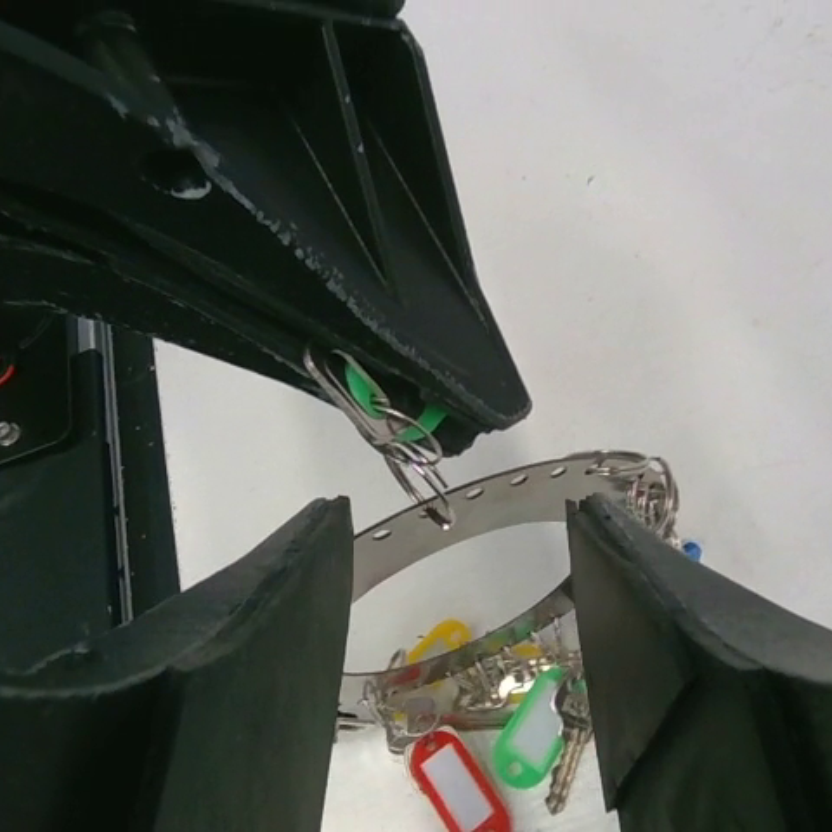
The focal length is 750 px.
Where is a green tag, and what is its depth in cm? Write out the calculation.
Pixel: (527, 746)
Endpoints: (514, 714), (563, 743)
Size in pixels = √((563 - 514)² + (743 - 714)²) = 57 px
Real size ≈ 2.3 cm
Depth = focal length × real size / size in pixels = 750 × 2.3 / 57 = 30.3 cm
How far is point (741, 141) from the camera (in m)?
0.438
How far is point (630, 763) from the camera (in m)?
0.098
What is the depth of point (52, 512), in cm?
38.6
